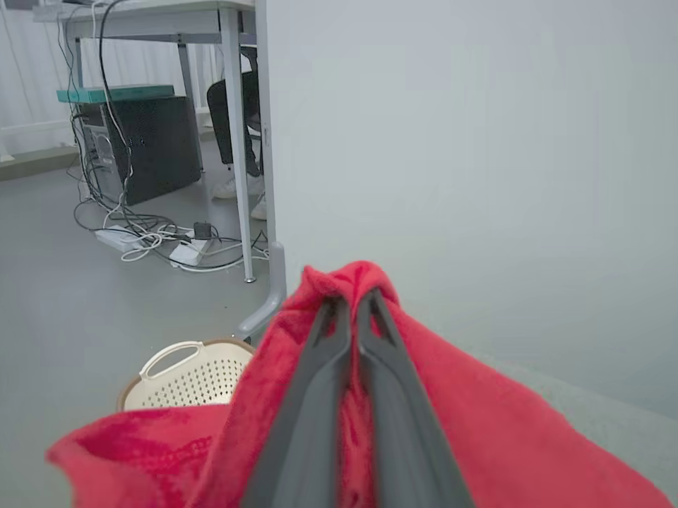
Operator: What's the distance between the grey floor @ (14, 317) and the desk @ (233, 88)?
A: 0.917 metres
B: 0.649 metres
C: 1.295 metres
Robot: A
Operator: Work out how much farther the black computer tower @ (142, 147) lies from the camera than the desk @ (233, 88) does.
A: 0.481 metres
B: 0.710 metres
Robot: B
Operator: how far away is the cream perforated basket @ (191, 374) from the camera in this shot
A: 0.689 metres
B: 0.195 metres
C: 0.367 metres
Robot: A
